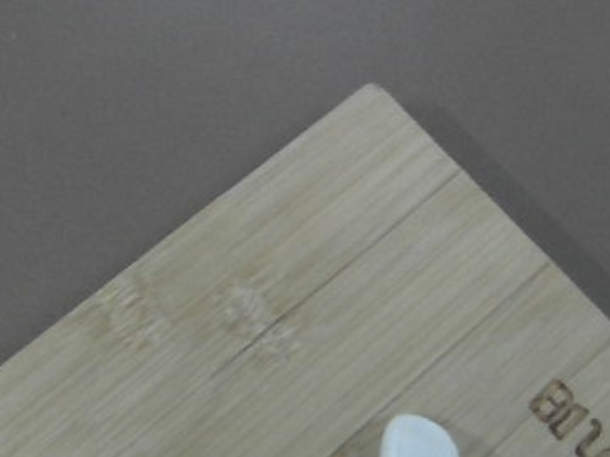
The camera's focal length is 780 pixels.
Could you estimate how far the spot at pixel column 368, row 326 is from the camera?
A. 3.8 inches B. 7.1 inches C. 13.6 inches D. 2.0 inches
B. 7.1 inches
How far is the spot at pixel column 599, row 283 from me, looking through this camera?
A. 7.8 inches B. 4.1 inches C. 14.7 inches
A. 7.8 inches
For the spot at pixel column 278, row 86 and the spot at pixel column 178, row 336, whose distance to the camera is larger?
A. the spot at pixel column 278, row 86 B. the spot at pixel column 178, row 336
A. the spot at pixel column 278, row 86
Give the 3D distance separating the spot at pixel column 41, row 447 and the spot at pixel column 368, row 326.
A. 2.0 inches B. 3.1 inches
B. 3.1 inches
